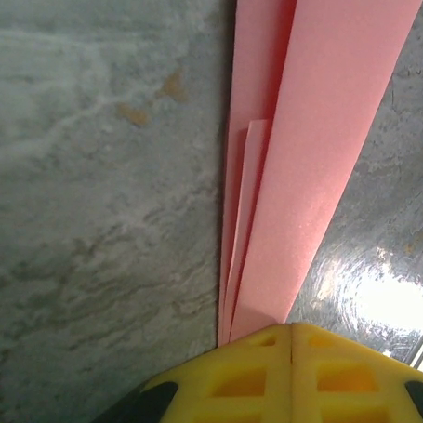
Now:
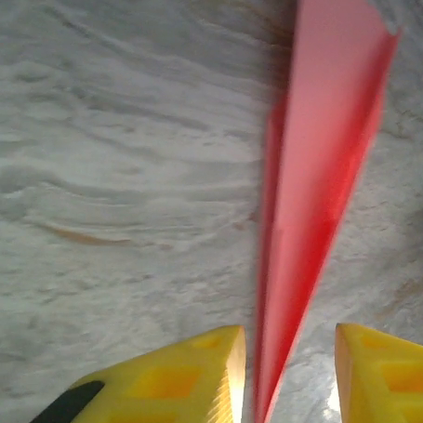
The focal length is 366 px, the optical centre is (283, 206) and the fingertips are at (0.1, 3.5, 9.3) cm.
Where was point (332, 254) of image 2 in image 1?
[354, 162]
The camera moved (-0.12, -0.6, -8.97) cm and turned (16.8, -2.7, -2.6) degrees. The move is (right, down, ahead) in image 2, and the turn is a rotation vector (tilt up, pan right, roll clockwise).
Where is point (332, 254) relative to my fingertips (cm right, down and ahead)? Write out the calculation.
In image 1: (354, 162)
Lens distortion: small
With the camera's turn undone = (354, 162) rotated by (-16.8, 2.7, 2.6) degrees = (372, 274)
Parallax in x = 372 − 332 = 40 px
Pixels from centre = 372 − 283 = 89 px
Depth = (focal length × move right − pixels from centre × move ahead) / parallax = (366 × (-0.12) − 89 × (-8.97)) / 40 = (-43.92 − (-798.33)) / 40 = 754.41 / 40 = 18.9 cm
Right of the camera = (x − centre x) × depth / focal length = (332 − 283) × 18.9 / 366 = 2.5 cm
Down from the camera = (y − centre y) × depth / focal length = (254 − 206) × 18.9 / 366 = 2.5 cm
Offset = (right, down, depth) − fingertips = (2.5, 2.5, 18.9) − (0.1, 3.5, 9.3) = (2.4, -1.0, 9.6) cm
Between the fingers? no
